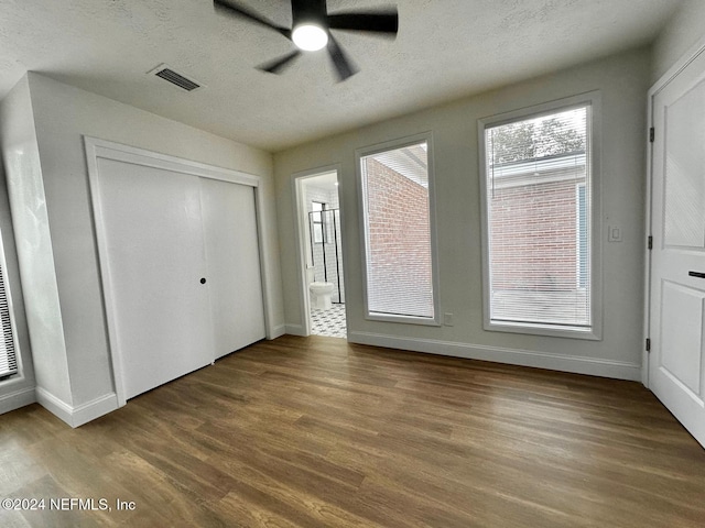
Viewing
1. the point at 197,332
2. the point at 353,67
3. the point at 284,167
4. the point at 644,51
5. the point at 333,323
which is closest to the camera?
the point at 353,67

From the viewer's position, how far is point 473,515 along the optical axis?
1247mm

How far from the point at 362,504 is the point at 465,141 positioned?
2.86 metres

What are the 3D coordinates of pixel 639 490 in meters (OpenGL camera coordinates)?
(1.34, -1.05, -1.32)

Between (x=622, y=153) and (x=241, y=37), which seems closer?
(x=241, y=37)

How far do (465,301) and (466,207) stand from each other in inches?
36.9

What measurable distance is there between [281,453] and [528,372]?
7.04 ft

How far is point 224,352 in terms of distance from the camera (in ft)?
10.7

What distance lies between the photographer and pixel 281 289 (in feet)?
13.2

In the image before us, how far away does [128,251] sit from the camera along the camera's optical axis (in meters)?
2.42

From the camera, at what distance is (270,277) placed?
150 inches

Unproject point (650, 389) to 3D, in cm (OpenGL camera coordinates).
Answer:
(221, -94, -210)

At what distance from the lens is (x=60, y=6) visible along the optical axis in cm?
143

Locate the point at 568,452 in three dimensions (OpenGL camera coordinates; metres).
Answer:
(1.20, -1.05, -1.57)

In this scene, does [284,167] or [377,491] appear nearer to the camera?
[377,491]

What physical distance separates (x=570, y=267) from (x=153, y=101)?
3.81m

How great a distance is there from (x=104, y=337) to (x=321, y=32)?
2.65 m

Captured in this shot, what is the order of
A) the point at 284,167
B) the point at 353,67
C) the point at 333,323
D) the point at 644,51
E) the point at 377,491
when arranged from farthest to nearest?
1. the point at 333,323
2. the point at 284,167
3. the point at 644,51
4. the point at 353,67
5. the point at 377,491

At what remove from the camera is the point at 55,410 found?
223 centimetres

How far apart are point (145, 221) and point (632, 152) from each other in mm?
4002

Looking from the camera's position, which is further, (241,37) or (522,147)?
(522,147)

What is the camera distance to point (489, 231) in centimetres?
269

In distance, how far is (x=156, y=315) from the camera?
2.61m
